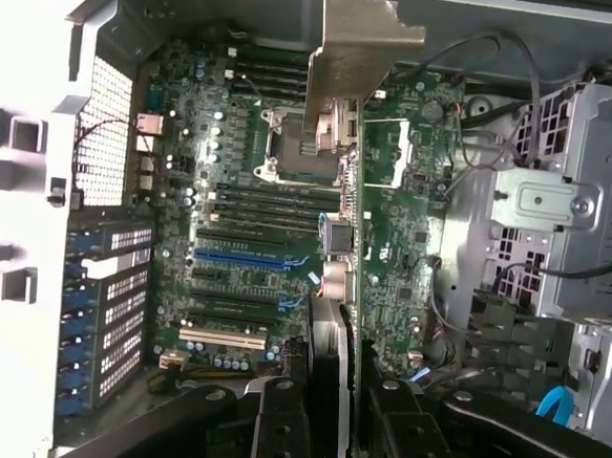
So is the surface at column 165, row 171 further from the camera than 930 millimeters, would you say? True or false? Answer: False
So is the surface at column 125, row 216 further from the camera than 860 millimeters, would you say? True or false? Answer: False
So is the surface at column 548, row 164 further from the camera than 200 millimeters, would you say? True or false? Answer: True
